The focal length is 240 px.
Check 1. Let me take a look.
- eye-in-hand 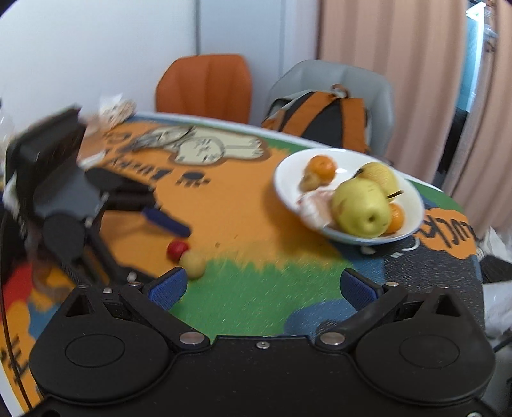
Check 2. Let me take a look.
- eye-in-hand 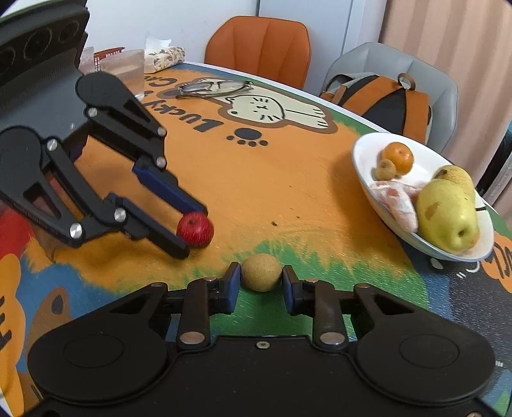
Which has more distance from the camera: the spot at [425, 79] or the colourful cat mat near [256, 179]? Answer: The spot at [425, 79].
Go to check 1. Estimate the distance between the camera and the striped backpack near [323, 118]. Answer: 67.7 centimetres.
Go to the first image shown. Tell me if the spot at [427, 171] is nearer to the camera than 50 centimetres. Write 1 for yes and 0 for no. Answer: 0
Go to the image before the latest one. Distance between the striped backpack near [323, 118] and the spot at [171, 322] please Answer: 72.3 centimetres.
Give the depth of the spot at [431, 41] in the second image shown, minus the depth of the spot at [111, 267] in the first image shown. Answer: 63.8 centimetres.
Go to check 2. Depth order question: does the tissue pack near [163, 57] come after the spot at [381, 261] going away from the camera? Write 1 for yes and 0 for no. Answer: 1
